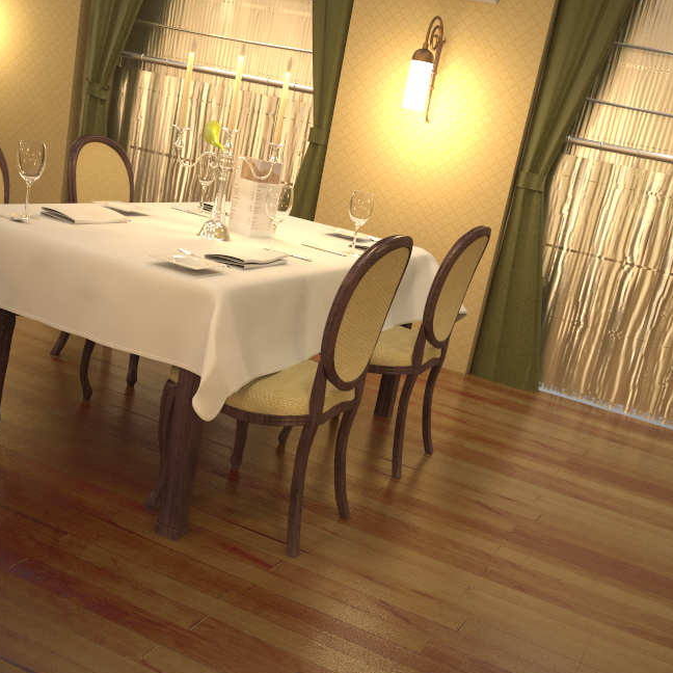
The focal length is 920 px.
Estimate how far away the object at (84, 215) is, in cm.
302.4
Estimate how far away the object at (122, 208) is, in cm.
332.4
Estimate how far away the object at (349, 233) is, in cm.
382.4
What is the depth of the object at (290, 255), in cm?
310.6
